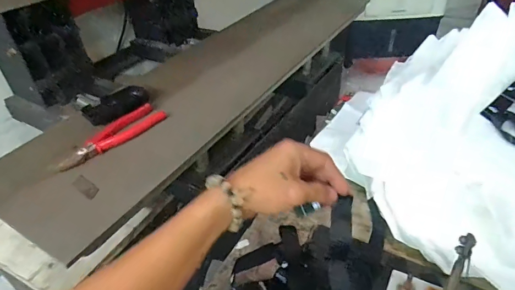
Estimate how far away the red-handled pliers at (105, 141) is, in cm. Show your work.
Edges: (57, 168), (163, 110)
Real size parallel to the image plane ≈ 19.3 cm
Apparent size = sqrt((163 - 57)^2 + (168 - 110)^2) = 121 px
Focal length ≈ 360 px
Distance from the camera = focal length * real size / apparent size = 360 * 19.3 / 121 = 57.4 cm
